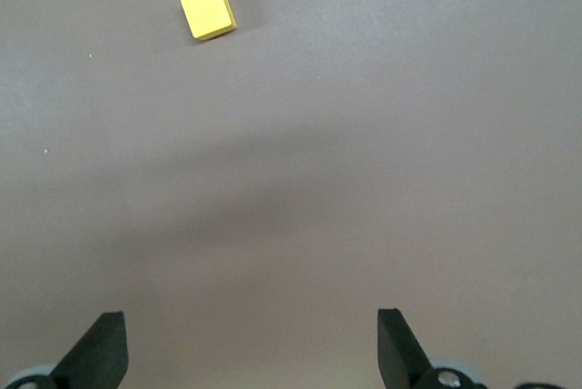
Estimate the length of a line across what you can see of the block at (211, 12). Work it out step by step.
Actual size ≈ 5.8 cm
Opposite edges: (186, 21), (231, 5)
Size in pixels = sqrt((231 - 186)^2 + (21 - 5)^2) = 48 px
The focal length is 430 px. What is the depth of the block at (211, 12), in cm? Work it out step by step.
Depth = focal length * actual size / size in pixels = 430 * 5.8 / 48 = 52.0 cm
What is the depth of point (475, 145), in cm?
57.3
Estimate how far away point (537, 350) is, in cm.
63.0
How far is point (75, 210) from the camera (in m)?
0.628
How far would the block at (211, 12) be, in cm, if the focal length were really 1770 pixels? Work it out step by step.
Depth = focal length * actual size / size in pixels = 1770 * 5.8 / 48 = 213.9 cm
